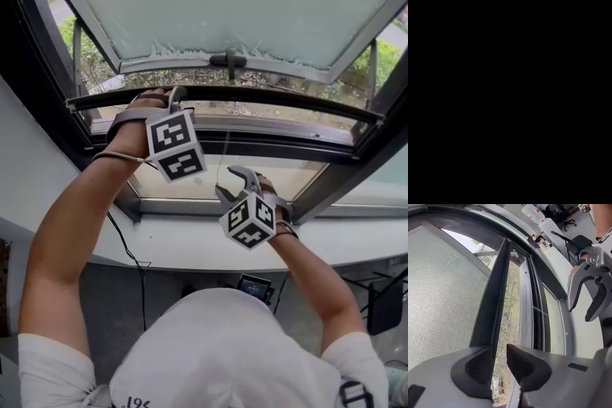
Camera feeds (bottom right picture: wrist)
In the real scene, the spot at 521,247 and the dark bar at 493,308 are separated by 18 in, point to point.
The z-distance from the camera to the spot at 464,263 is 15 in.
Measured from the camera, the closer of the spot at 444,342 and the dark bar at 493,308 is the dark bar at 493,308.
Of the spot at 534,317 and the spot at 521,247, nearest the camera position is the spot at 534,317.
